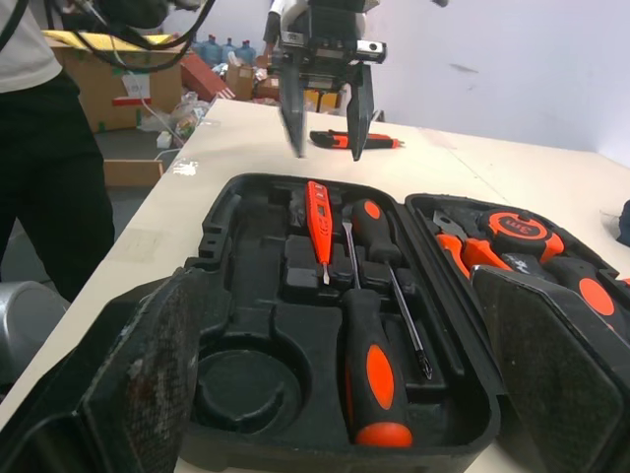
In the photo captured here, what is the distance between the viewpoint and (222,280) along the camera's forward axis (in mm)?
202

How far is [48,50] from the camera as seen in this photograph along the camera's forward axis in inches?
23.32

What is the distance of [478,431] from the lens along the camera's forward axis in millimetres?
152

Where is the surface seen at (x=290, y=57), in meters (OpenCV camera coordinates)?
(-0.019, -0.137, 0.291)

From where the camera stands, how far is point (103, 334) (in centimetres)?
6.1

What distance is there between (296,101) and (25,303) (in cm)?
26.6

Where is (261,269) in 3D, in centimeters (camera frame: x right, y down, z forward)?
(-3.3, 1.9, 23.5)

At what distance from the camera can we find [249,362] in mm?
171

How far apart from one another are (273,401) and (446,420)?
0.250 feet

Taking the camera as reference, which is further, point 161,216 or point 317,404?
point 161,216

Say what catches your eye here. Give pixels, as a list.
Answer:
- person [38, 148]

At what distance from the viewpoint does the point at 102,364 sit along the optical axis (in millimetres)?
56

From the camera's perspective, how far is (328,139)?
0.520m

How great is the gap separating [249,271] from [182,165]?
7.83 inches

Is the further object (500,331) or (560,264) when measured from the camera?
(560,264)

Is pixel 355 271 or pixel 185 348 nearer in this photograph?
pixel 185 348

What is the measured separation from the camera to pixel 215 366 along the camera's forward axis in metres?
0.166

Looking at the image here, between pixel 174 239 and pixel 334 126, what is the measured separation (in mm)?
422
